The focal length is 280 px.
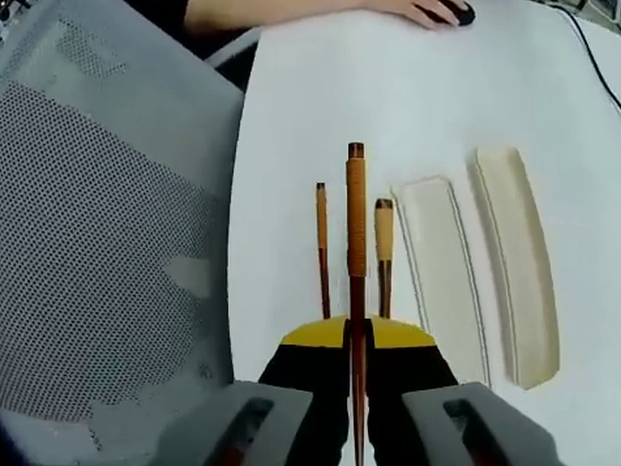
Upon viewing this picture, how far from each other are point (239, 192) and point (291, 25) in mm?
256

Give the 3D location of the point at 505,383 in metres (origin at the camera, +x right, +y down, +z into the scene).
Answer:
(0.175, 0.154, 0.187)

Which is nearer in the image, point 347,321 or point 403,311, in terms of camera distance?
point 347,321

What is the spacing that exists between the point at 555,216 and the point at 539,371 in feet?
0.527

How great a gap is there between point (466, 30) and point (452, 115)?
168mm

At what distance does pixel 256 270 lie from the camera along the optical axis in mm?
254

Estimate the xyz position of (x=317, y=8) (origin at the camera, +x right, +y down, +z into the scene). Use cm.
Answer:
(-0.2, -30.9, 29.2)

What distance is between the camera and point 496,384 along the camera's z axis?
0.618ft

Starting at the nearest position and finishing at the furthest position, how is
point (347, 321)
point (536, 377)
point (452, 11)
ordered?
point (347, 321), point (536, 377), point (452, 11)

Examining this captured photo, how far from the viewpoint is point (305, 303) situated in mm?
239

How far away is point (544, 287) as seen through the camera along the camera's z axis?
17.8 cm

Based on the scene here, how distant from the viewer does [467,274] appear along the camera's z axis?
8.41 inches

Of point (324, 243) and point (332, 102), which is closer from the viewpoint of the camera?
point (324, 243)

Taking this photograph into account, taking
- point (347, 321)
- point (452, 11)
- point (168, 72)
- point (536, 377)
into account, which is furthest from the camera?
point (452, 11)

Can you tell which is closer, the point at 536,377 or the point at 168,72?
the point at 536,377

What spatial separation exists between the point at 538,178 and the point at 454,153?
0.102 m

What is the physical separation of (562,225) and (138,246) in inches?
16.40

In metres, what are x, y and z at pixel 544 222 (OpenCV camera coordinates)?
(0.232, -0.002, 0.204)

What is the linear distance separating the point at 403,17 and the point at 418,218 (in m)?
0.291

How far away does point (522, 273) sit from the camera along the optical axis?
0.621 feet

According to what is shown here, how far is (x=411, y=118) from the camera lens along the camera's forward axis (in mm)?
251

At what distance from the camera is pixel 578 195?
0.196 m

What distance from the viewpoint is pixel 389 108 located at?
258 millimetres
